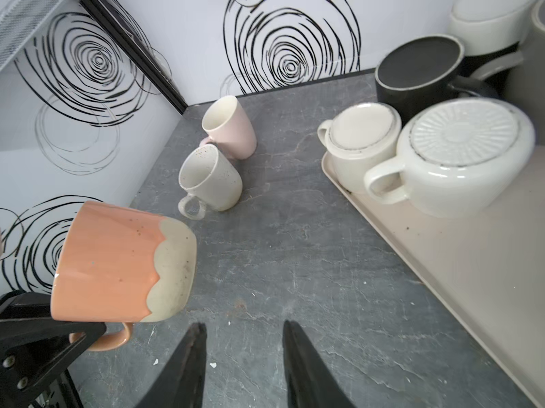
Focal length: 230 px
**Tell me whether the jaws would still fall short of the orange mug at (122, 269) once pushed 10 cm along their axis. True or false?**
false

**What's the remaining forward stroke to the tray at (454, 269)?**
115 mm

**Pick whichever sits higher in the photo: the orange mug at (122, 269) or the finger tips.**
the orange mug at (122, 269)

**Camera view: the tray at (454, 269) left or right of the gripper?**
right

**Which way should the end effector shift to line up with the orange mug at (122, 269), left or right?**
left

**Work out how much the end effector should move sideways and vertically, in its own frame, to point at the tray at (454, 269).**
right 218 mm, down 73 mm

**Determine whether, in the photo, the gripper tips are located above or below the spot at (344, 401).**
above

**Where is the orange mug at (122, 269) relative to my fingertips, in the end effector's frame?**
left 86 mm, down 27 mm, forward 66 mm

